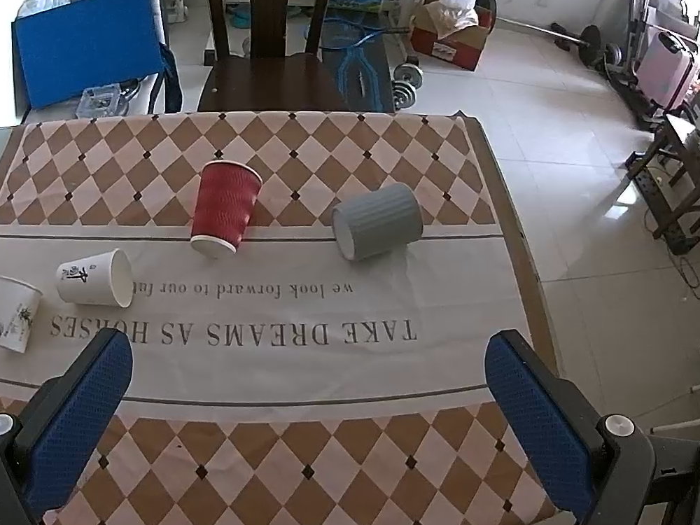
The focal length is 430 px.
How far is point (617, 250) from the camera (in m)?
1.519
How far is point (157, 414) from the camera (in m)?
0.456
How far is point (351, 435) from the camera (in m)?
0.461
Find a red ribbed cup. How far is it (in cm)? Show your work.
Pixel: (225, 208)
Edges: (195, 203), (251, 215)
Span in the image = √((251 − 195)² + (215 − 203)²) = 57 px
Actual span ≈ 7.7 cm
Distance from the camera = focal length × actual span ÷ span in the image = 430 × 7.7 ÷ 57 = 58.1 cm
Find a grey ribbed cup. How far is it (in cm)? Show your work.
Pixel: (376, 221)
Edges: (367, 192), (387, 253)
Span in the image = √((387 − 367)² + (253 − 192)²) = 64 px
Actual span ≈ 8.5 cm
Distance from the camera = focal length × actual span ÷ span in the image = 430 × 8.5 ÷ 64 = 57.1 cm
